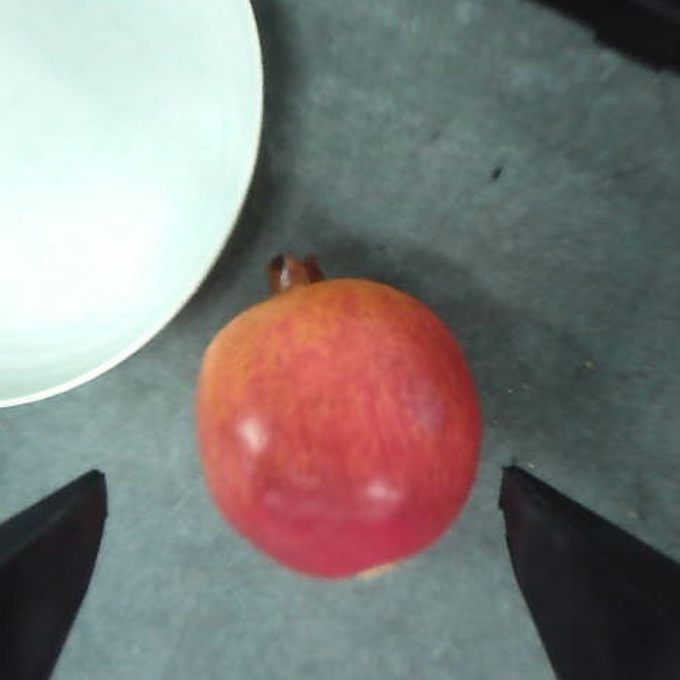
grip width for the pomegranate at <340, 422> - 7 cm
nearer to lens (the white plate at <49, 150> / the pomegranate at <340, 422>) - the pomegranate
